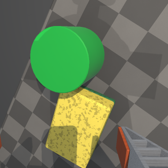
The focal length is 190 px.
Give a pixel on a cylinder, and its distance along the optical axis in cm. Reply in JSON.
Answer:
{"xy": [66, 57], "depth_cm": 15.8}

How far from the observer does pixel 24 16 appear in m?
1.092

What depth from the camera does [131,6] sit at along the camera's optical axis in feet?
0.577

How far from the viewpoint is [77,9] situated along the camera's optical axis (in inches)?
7.64

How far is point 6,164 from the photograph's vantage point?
0.988 feet

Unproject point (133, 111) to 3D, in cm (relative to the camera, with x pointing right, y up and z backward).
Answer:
(5.2, -3.0, -20.0)

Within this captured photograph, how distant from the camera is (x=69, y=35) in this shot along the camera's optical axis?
15.2 cm

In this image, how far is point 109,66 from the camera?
19.7cm

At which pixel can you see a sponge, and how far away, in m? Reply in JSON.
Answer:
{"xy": [79, 124], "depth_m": 0.196}

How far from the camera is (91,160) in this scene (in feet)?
0.774

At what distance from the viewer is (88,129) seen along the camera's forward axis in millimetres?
193
